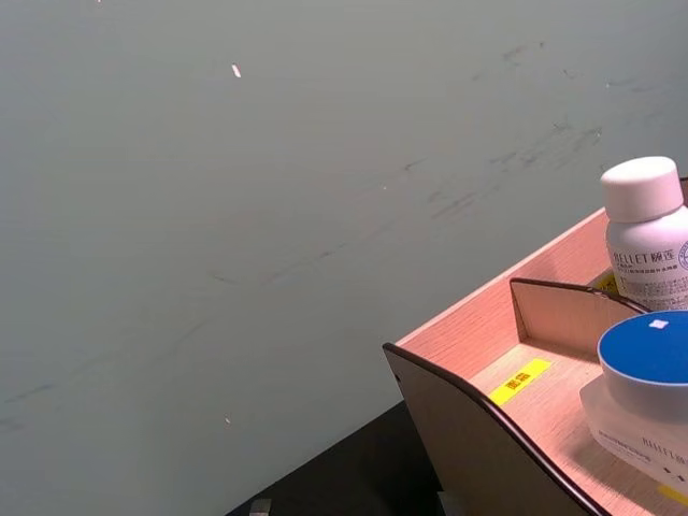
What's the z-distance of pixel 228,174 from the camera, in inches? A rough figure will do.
17 in
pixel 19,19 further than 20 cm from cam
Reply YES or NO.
YES
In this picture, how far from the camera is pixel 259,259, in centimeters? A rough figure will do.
45 cm
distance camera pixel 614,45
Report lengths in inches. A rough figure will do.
23 in
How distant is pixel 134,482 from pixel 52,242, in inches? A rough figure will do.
10 in
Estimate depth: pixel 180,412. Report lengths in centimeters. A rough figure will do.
44 cm
